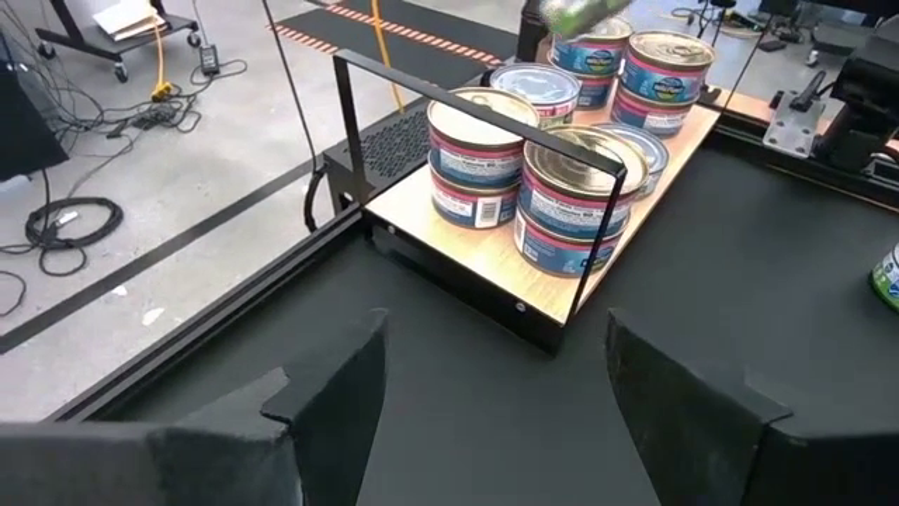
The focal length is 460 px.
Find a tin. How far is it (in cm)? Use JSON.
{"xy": [544, 85], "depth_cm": 43.7}
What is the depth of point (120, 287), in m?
1.413
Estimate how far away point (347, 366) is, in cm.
7.7
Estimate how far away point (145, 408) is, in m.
0.309
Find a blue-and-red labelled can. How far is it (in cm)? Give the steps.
Location: (669, 58)
Opposite edges: (625, 58), (705, 74)
Span in pixels = sqrt((705 - 625)**2 + (74 - 58)**2) = 82 px
Actual span ~ 7.9 cm
Depth = focal length * actual span / span in pixels = 460 * 7.9 / 82 = 44.3 cm
